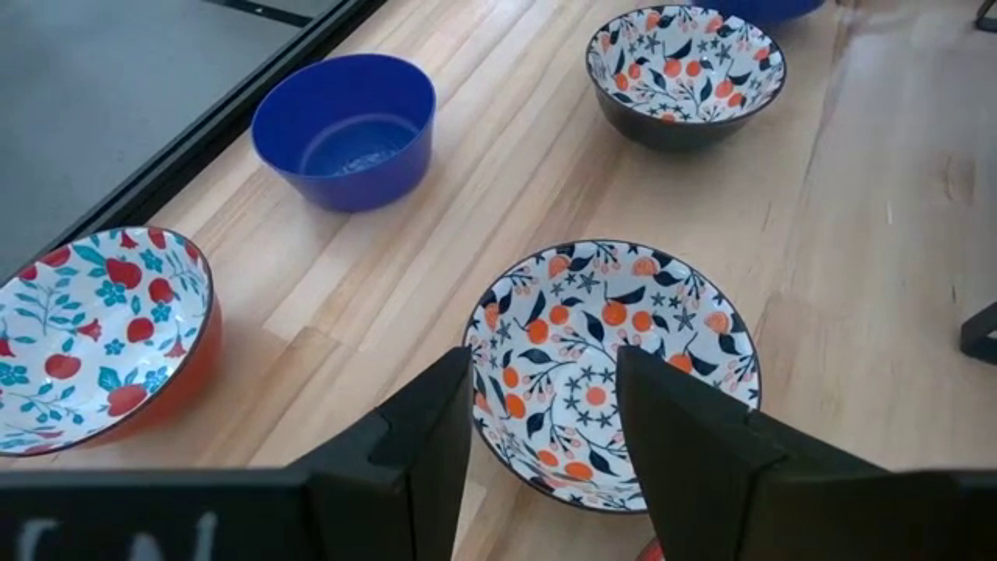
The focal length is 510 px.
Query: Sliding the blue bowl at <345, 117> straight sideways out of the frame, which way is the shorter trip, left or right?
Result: Left.
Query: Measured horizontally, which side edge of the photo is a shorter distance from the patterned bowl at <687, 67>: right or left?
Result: Right.
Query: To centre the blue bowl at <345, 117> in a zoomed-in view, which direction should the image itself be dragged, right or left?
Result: Right.
